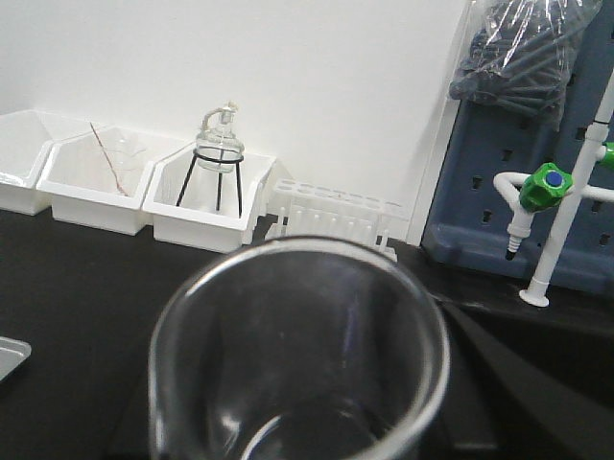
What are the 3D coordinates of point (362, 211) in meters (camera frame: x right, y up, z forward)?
(0.089, 0.007, 0.758)

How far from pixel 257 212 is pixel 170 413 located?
685 millimetres

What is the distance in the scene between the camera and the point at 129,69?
0.871 meters

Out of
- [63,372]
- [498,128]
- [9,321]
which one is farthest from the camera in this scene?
[498,128]

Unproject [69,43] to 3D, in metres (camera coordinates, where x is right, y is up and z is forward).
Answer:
(-0.430, 0.313, 0.866)

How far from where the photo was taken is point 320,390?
0.118 meters

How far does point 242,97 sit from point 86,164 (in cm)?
29.0

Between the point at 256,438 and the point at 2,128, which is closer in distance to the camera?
the point at 256,438

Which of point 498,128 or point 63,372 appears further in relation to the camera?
point 498,128

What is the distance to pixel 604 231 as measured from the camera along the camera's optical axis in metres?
0.851

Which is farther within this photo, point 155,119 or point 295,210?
point 155,119

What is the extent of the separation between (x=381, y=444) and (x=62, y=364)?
18.39 inches

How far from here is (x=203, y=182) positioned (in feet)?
2.720

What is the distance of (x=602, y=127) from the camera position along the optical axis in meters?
0.663

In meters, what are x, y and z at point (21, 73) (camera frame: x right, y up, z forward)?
(-0.533, 0.267, 0.894)

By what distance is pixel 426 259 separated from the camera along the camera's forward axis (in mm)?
849

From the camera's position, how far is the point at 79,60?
2.871ft

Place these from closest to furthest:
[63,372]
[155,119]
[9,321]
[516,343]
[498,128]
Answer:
[63,372], [9,321], [516,343], [498,128], [155,119]

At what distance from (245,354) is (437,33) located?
2.621ft

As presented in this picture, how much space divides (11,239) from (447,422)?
0.725m

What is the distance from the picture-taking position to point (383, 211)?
0.752m

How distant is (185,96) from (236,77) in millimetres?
103

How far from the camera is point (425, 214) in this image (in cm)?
89.1
